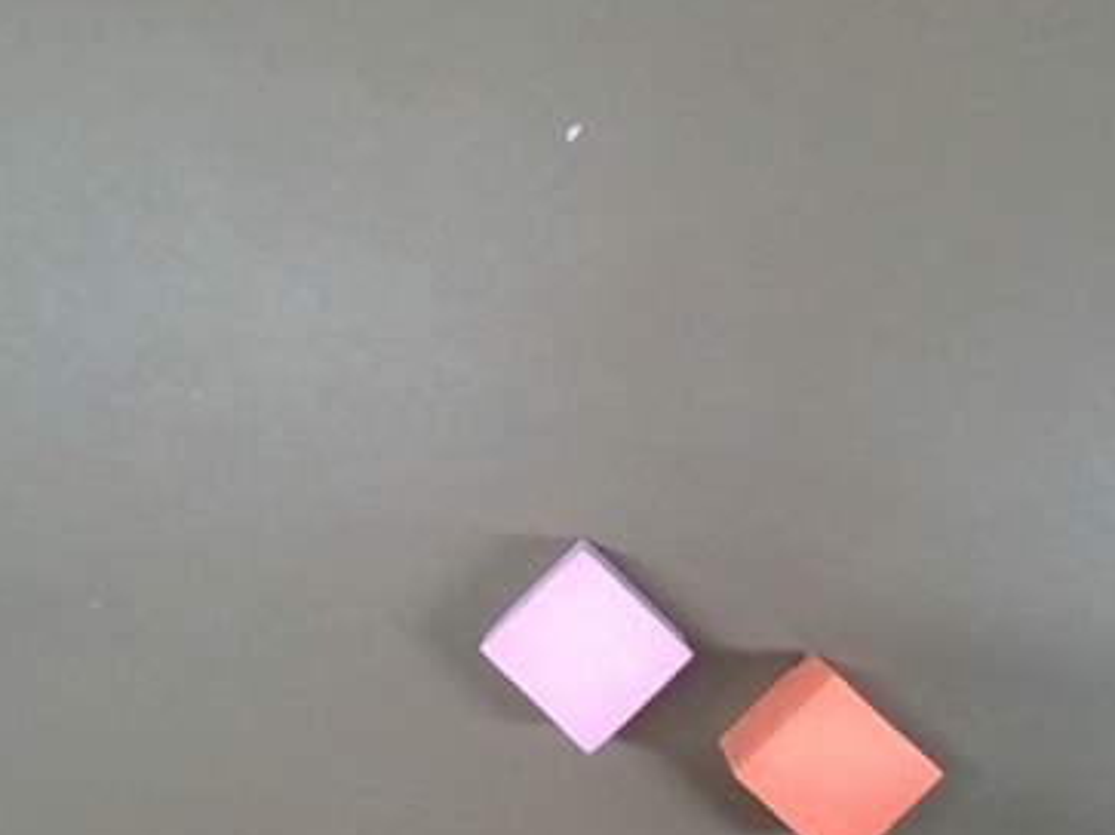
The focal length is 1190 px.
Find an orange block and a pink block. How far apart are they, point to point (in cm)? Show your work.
Orange block: at (812, 747), depth: about 48.6 cm
Pink block: at (582, 646), depth: about 48.4 cm
Offset across the image: about 10.3 cm
Depth offset = 48.6 - 48.4 = 0.2 cm
Distance = sqrt(offset across the image^2 + depth offset^2) = sqrt(10.3^2 + 0.2^2) = 10.3 cm
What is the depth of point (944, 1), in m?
0.528
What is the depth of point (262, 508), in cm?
54.2
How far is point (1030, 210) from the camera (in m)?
0.532
